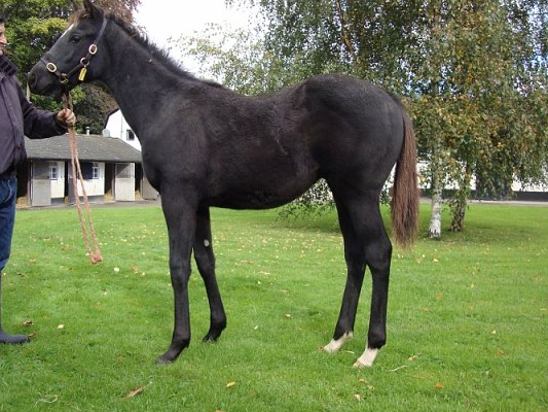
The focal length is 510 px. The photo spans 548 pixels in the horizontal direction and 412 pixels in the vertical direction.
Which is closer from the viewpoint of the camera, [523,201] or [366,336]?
[366,336]

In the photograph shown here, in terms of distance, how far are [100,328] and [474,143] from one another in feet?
35.3

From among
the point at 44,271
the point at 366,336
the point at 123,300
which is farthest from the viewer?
the point at 44,271

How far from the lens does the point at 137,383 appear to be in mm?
3939

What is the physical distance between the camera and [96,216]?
21178mm

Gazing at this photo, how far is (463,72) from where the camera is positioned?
13.2 m

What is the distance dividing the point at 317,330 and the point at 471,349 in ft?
4.97

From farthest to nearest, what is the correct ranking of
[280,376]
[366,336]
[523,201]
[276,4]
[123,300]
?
[523,201]
[276,4]
[123,300]
[366,336]
[280,376]

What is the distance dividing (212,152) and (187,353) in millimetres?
1812

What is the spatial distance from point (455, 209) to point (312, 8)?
7520mm

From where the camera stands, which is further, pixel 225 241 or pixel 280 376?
pixel 225 241

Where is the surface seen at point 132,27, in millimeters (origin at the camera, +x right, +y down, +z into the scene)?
(-1331, -1673, 4749)

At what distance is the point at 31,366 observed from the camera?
4209 mm

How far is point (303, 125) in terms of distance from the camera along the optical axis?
4325 mm

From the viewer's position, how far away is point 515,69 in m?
13.7

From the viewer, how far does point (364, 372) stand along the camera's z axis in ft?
13.9

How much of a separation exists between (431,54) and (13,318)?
11365mm

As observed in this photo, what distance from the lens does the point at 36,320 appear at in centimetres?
556

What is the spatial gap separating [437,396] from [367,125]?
2.17m

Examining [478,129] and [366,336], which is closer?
[366,336]

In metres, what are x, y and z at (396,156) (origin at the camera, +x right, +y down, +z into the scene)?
(1.07, -0.44, 4.48)

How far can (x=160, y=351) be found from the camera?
4654 millimetres

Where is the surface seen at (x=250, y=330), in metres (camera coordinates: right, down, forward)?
(-0.25, 1.31, 5.41)
